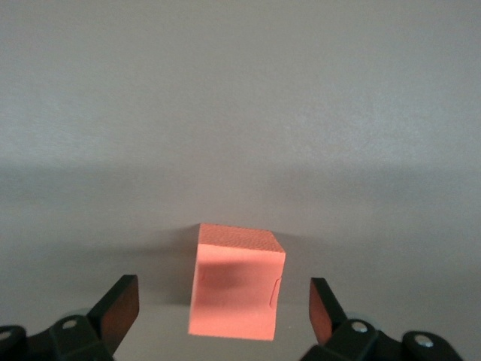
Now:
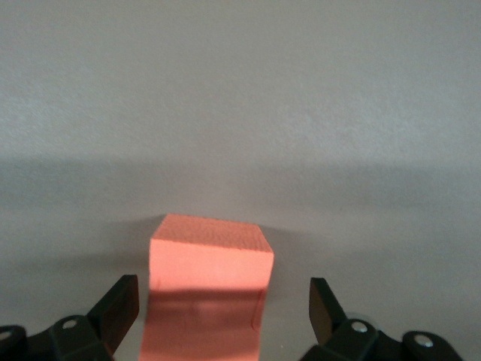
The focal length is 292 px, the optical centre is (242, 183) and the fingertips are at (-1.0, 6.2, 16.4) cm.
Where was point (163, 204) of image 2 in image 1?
[196, 213]
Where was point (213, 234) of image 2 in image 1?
[239, 239]
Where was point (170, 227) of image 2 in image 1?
[207, 234]
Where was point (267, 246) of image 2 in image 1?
[280, 247]
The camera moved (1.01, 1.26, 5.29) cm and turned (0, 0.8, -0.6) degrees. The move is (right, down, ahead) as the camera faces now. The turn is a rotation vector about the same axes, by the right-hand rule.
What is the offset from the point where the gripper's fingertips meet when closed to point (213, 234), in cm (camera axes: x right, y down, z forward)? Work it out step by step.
In image 1: (239, 239)
Lens distortion: small
With the camera's turn undone = (239, 239) rotated by (0, -0.8, 0.6) degrees = (234, 239)
Shift in x = 234 - 213 = 21 px
Pixels from centre = 234 - 242 = -8 px
Depth = (focal length * move right - pixels from centre * move ahead) / shift = (292 * 1.01 - (-8) * 5.29) / 21 = (294.92 - (-42.32)) / 21 = 337.24 / 21 = 16.1 cm
Right of the camera = (x - centre x) * depth / focal length = (213 - 242) * 16.1 / 292 = -1.6 cm
Down from the camera = (y - centre y) * depth / focal length = (234 - 183) * 16.1 / 292 = 2.8 cm
From the fingertips = (right, down, depth) - fingertips = (-1.6, 2.8, 16.1) - (-1.0, 6.2, 16.4) = (-0.6, -3.4, -0.3) cm
Would the fingertips close on that exact spot? no
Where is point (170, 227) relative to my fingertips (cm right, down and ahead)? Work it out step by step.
In image 1: (207, 234)
Lens distortion: small
With the camera's turn undone = (207, 234) rotated by (0, -0.8, 0.6) degrees = (202, 234)
Shift in x = 202 - 170 = 32 px
Pixels from centre = 202 - 242 = -40 px
Depth = (focal length * move right - pixels from centre * move ahead) / shift = (292 * 1.01 - (-40) * 5.29) / 32 = (294.92 - (-211.6)) / 32 = 506.52 / 32 = 15.8 cm
Right of the camera = (x - centre x) * depth / focal length = (170 - 242) * 15.8 / 292 = -3.9 cm
Down from the camera = (y - centre y) * depth / focal length = (227 - 183) * 15.8 / 292 = 2.4 cm
From the fingertips = (right, down, depth) - fingertips = (-3.9, 2.4, 15.8) - (-1.0, 6.2, 16.4) = (-2.9, -3.8, -0.6) cm
Would the fingertips close on that exact spot? no
